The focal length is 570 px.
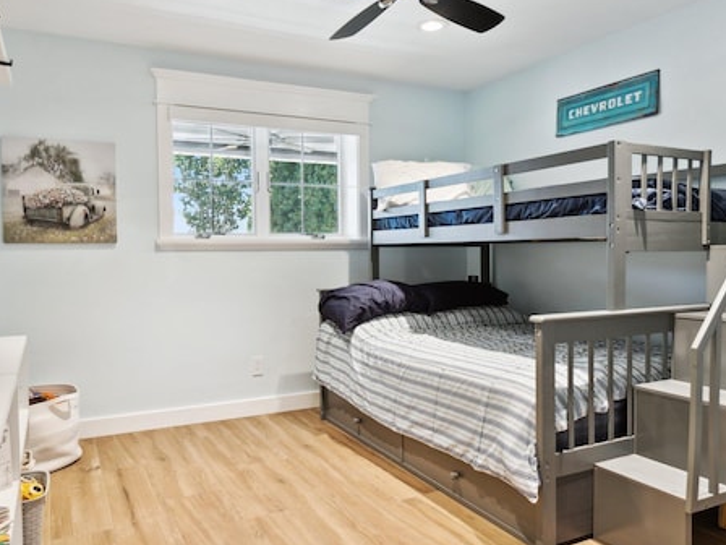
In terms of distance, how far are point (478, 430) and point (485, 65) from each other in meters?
2.62

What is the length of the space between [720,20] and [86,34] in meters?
3.36

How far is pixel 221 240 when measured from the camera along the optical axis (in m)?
3.63

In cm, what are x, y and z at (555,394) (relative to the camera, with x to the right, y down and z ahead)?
(68, 43, 209)

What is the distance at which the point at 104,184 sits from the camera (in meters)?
3.29

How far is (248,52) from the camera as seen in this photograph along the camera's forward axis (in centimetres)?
350

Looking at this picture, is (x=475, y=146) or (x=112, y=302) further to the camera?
(x=475, y=146)

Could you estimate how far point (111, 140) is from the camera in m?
3.32

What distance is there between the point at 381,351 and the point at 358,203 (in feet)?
4.82

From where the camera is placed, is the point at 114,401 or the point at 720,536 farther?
the point at 114,401

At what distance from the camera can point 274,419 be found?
3694 millimetres

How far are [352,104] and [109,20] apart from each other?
1.67m

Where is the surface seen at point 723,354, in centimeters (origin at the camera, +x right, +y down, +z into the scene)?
(131, 29, 214)

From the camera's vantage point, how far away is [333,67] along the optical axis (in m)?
3.85

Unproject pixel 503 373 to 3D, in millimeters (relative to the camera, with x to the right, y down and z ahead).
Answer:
(552, 398, 2304)

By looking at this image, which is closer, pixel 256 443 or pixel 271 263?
pixel 256 443

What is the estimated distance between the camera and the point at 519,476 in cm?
206

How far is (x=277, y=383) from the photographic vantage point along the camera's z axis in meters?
3.86

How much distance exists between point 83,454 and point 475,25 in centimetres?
292

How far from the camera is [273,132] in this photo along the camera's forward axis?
3849mm

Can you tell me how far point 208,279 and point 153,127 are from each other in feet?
3.27

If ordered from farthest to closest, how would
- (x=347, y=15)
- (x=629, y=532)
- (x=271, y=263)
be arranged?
(x=271, y=263), (x=347, y=15), (x=629, y=532)

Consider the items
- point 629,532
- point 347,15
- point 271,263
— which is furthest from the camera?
point 271,263
